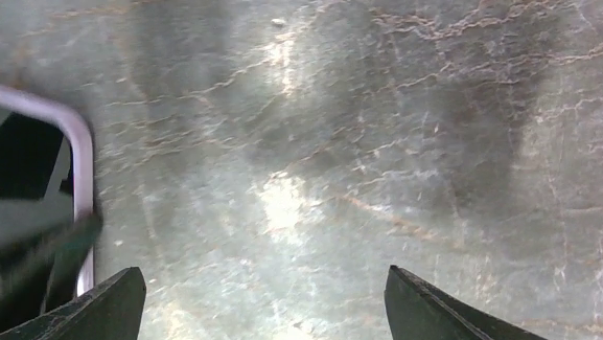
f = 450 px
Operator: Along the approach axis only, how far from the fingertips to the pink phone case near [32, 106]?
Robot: Around 9.5 cm
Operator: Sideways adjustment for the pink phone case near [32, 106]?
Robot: 10.7 cm to the left
